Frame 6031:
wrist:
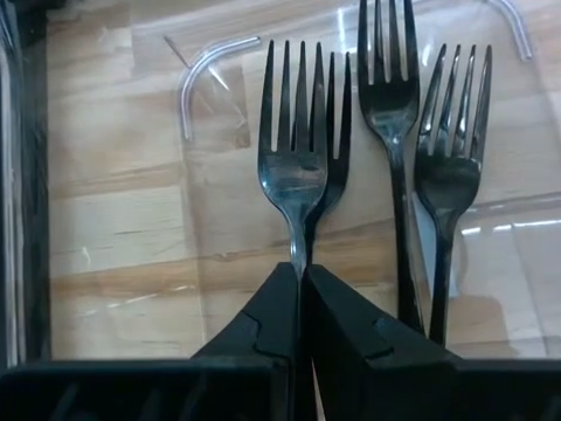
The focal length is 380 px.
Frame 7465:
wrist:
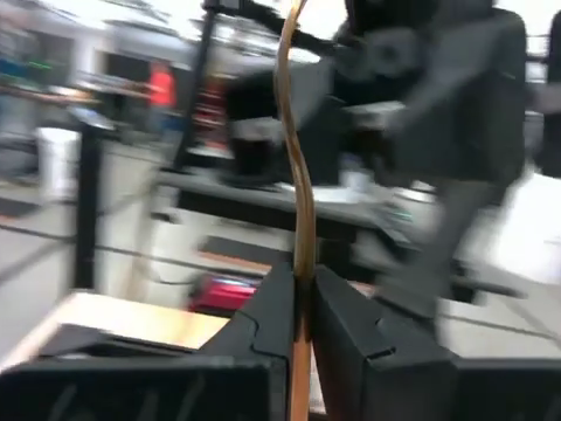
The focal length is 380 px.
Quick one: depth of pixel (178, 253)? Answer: 2.752 m
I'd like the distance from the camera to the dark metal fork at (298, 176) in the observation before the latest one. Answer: 0.134 m
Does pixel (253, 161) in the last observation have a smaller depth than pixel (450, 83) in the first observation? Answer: No
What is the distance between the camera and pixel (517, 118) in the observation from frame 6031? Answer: 0.148 m
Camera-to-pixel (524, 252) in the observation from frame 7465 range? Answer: 3.824 m
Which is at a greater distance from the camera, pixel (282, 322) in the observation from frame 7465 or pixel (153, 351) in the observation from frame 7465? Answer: Pixel (153, 351) in the observation from frame 7465
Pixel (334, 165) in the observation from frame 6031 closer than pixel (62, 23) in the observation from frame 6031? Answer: Yes
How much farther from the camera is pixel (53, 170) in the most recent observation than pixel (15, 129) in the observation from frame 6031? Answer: 2.806 m
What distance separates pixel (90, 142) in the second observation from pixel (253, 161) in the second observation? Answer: 1.447 m
